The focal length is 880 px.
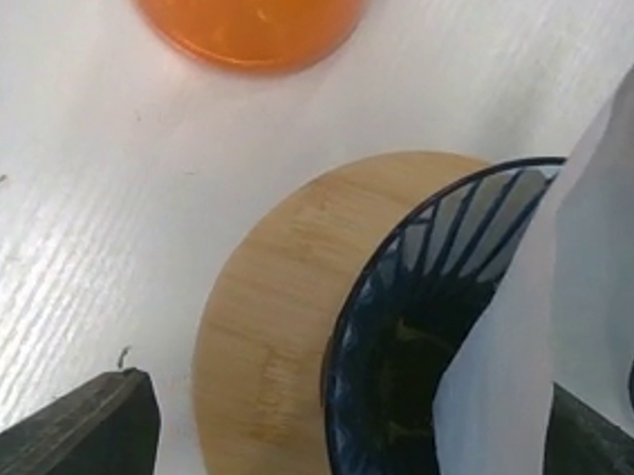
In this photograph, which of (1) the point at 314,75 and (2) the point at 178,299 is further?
(1) the point at 314,75

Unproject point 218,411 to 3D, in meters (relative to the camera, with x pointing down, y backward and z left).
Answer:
(0.040, -0.204, 0.023)

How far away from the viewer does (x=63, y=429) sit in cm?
11.3

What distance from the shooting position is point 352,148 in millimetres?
319

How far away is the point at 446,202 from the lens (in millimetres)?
164

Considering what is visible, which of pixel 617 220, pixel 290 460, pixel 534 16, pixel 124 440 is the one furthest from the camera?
pixel 534 16

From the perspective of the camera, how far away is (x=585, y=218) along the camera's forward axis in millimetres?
153

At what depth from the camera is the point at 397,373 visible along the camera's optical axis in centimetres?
23.9

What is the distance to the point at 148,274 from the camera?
297mm

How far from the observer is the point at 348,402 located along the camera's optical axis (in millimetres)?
158

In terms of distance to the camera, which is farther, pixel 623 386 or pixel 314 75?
pixel 314 75

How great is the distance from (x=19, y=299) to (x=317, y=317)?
0.400 ft

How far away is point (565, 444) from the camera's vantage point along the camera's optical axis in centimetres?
11.1

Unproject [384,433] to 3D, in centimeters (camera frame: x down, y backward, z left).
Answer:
(5.1, -22.4, -1.8)

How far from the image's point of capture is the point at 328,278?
0.21 m

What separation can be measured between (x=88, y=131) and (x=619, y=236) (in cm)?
19.7

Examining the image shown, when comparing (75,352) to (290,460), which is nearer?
(290,460)

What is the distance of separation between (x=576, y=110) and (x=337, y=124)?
0.10 metres

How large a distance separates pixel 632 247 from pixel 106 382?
9.4 cm

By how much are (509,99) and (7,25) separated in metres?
0.18

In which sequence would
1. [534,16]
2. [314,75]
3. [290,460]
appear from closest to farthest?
[290,460]
[314,75]
[534,16]

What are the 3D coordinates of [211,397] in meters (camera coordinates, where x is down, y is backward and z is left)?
(0.037, -0.204, 0.024)
